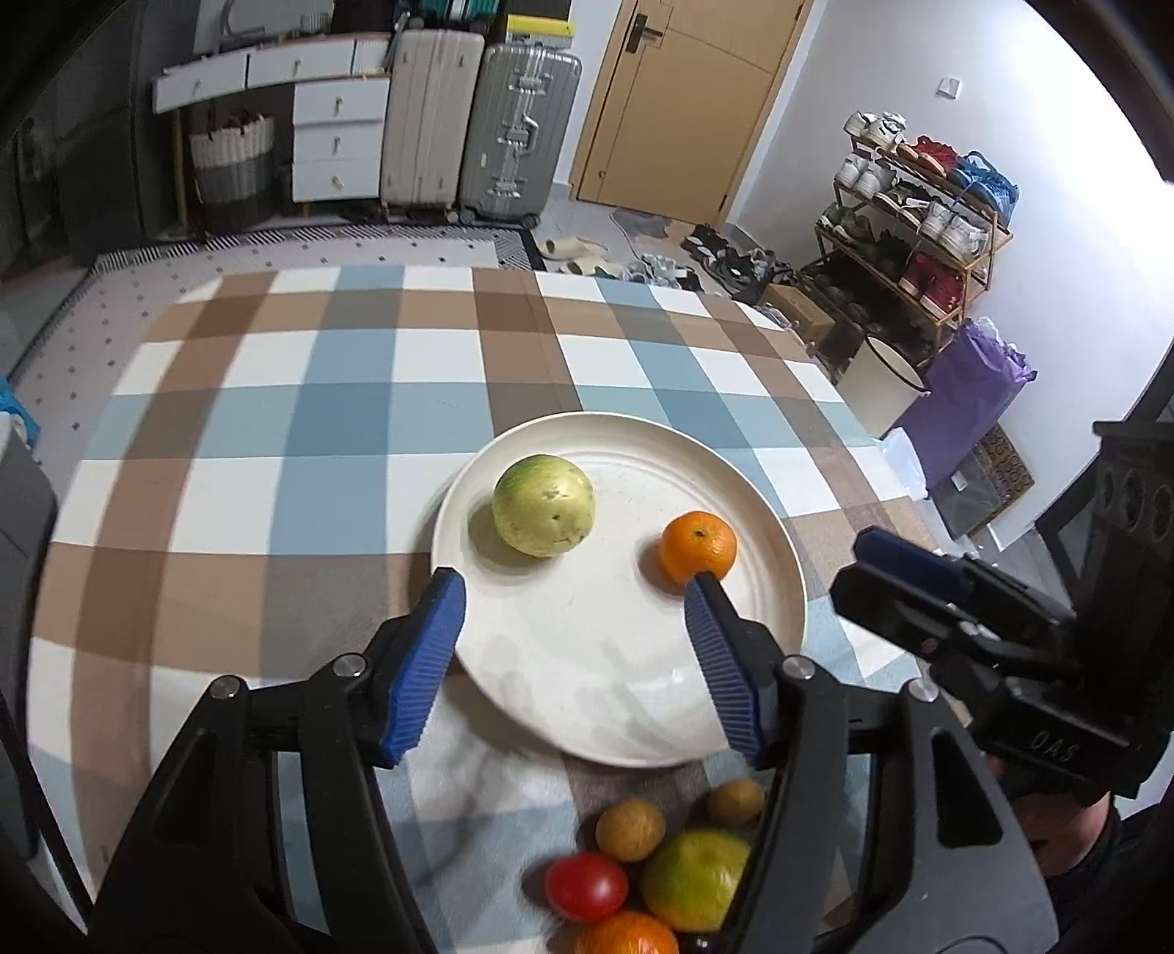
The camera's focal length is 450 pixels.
| estimated depth of the small orange at pixel <698, 541> | 22 cm |
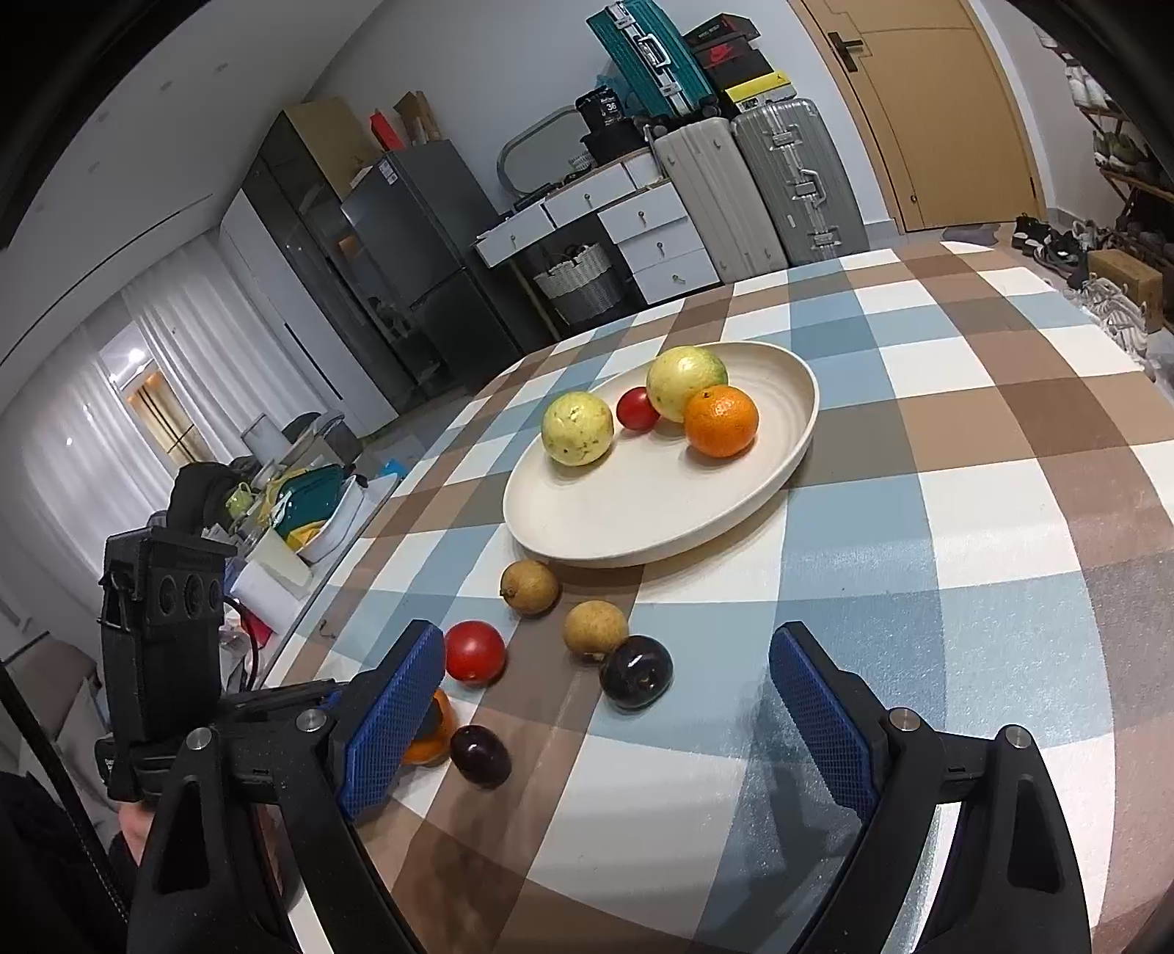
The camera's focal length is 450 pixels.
| estimated depth of the small orange at pixel <719, 415> | 22 cm |
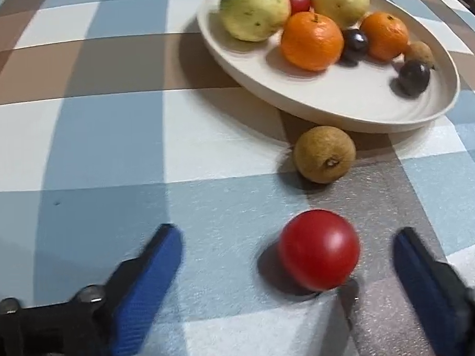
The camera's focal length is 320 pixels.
| estimated depth of the small brown fruit at pixel <325, 151> | 14 cm |
